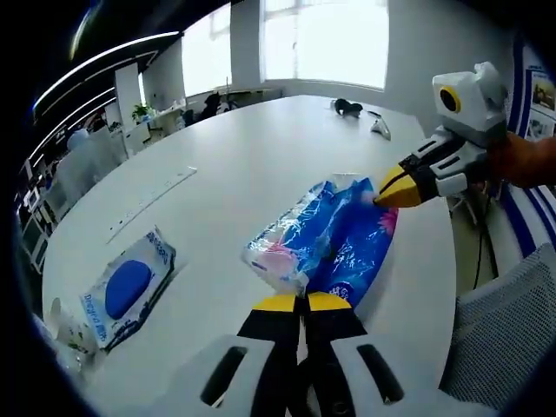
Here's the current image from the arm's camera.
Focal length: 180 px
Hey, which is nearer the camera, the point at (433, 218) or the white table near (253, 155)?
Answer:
the point at (433, 218)
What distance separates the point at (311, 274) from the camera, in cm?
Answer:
around 11.8 cm
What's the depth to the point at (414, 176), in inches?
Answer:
around 5.7 in
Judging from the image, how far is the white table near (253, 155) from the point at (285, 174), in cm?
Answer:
around 13.3 cm
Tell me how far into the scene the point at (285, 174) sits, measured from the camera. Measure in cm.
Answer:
around 37.6 cm
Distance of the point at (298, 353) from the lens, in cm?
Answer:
around 14.1 cm
